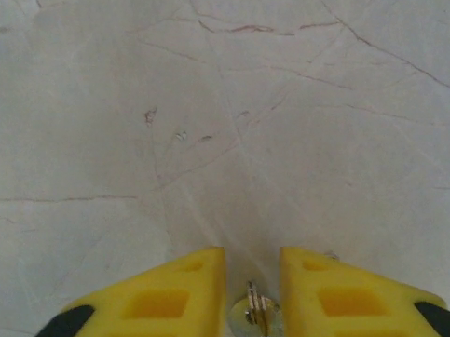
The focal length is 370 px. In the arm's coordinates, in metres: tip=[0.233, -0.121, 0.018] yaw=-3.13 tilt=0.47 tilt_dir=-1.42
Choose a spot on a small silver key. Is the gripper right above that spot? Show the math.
Small silver key: pixel (256, 315)
Going straight down, the gripper lands at: (252, 262)
Gap right in the picture ≈ 0.001 m
Gap up in the picture ≈ -0.013 m
Picture right, in the arm's axes = (cos(yaw), sin(yaw)) = (cos(-3.13), sin(-3.13)) = (-1.000, -0.012)
Picture up, in the arm's axes = (-sin(yaw), cos(yaw)) = (0.012, -1.000)
Move = gap right × picture right + gap up × picture up = 0.001 × (-1.000, -0.012) + (-0.013) × (0.012, -1.000) = (-0.001, 0.013) m
Goal = tip + move = (0.233, -0.121) + (-0.001, 0.013) = (0.232, -0.108) m
Length of the move = √((-0.001)² + 0.013²) = 0.013 m
Lined up (within 0.02 m)? 0.013 < 0.02, so yes
